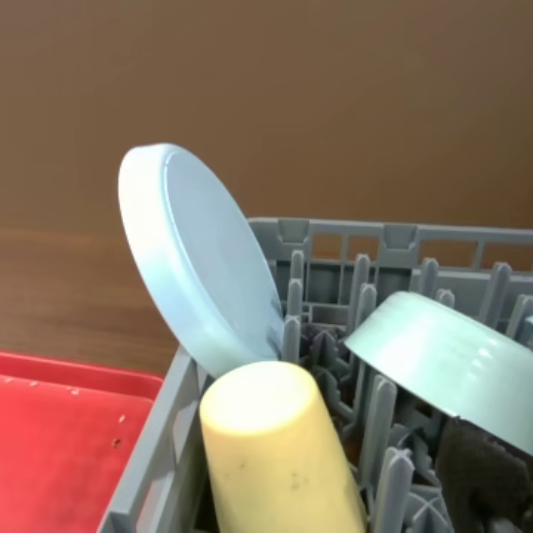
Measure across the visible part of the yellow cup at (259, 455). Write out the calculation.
Real span ≈ 6.2 cm
Endpoints: (207, 464), (337, 442)
Apparent span = √((337 − 207)² + (464 − 442)²) = 132 px
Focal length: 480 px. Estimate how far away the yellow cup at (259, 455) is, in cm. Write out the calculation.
Depth = focal length × real span / apparent span = 480 × 6.2 / 132 = 22.5 cm
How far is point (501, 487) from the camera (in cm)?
7.6
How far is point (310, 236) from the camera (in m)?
0.445
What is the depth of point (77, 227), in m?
0.711
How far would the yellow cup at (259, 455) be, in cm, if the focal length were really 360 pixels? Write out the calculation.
Depth = focal length × real span / apparent span = 360 × 6.2 / 132 = 16.9 cm
